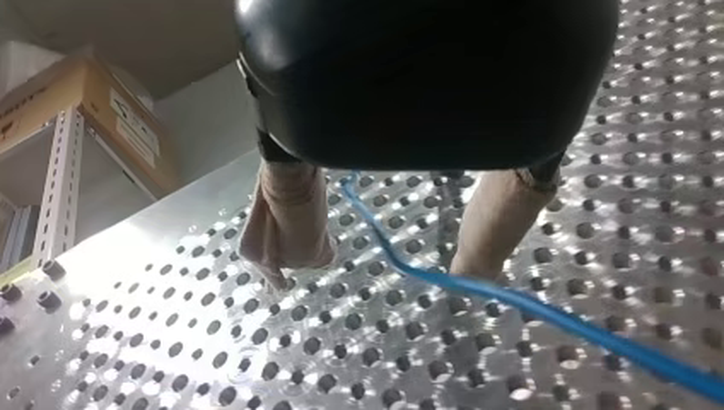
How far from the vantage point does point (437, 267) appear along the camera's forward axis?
22.2cm

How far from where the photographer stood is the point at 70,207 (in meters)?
0.97

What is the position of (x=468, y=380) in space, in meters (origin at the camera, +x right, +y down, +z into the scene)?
(0.035, 0.056, 0.182)

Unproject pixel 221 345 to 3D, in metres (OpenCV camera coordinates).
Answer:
(-0.066, 0.056, 0.235)

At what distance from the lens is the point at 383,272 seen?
231 millimetres

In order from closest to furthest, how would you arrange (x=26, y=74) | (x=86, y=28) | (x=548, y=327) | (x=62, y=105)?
(x=548, y=327), (x=62, y=105), (x=26, y=74), (x=86, y=28)

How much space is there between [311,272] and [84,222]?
1.43 m

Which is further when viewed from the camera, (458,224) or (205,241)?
(205,241)

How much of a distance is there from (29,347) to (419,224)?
223 mm

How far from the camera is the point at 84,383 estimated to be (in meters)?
0.25

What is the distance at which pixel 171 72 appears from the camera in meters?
2.28

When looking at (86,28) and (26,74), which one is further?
(86,28)

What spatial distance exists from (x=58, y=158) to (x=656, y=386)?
3.867ft

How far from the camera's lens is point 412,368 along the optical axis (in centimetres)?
19.3

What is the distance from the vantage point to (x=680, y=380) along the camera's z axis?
15.7 centimetres

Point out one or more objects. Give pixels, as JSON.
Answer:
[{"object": "blue cable", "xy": [531, 306]}]

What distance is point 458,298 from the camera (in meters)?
0.21

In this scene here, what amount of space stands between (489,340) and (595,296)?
41 millimetres
